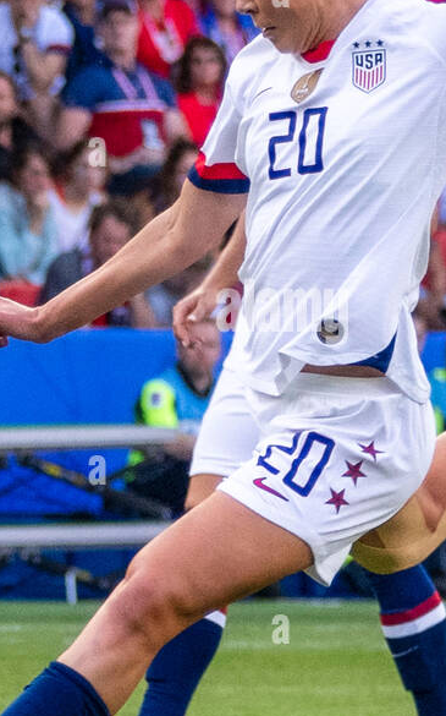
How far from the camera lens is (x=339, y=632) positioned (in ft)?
44.5

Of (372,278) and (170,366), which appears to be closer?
(372,278)

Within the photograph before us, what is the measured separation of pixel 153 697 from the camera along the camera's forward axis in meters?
7.60

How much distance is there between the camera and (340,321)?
5.70 meters

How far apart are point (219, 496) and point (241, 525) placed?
0.49ft

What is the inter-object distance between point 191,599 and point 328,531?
1.16ft

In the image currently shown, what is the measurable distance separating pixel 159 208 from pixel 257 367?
9709 mm

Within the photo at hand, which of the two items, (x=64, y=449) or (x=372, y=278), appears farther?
(x=64, y=449)

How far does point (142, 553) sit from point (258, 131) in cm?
100

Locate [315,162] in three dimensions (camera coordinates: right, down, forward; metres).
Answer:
(0.20, -0.43, 5.75)

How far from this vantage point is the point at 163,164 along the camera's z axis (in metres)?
15.6

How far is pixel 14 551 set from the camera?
14.9m

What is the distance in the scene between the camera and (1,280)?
15324 mm

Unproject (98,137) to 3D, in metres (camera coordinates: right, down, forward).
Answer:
(-0.75, -1.32, 15.93)

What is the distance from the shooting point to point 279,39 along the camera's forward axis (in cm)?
583

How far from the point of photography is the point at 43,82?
1615cm

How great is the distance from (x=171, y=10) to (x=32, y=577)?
3.89m

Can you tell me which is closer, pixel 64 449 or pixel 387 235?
pixel 387 235

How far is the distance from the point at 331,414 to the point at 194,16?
1160cm

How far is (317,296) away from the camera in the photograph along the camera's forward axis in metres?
5.75

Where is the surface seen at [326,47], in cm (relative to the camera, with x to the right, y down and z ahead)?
(23, -68, 583)
